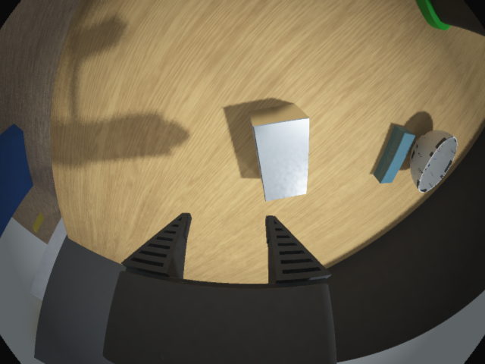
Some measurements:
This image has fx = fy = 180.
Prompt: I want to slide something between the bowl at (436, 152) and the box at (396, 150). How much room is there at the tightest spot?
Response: 20 millimetres

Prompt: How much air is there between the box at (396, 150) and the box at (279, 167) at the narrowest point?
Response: 150 millimetres

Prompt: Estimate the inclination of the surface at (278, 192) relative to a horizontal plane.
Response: 0°

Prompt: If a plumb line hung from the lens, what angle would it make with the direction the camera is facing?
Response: 41°

